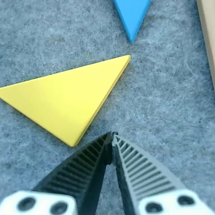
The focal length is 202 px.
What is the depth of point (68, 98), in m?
0.12
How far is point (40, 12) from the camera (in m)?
0.14
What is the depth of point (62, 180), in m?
0.09
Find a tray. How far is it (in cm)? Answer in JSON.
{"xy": [213, 58], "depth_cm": 11.7}
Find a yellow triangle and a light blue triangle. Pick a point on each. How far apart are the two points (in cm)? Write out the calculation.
Yellow triangle: at (66, 101), depth ≈ 12.5 cm
Light blue triangle: at (132, 13), depth ≈ 12.4 cm
Gap in the image plane ≈ 6.7 cm
Depth gap = 12.5 − 12.4 = 0.1 cm
Straight-line distance = √(gap in the image plane² + depth gap²) = √(6.7² + 0.1²) = 6.7 cm
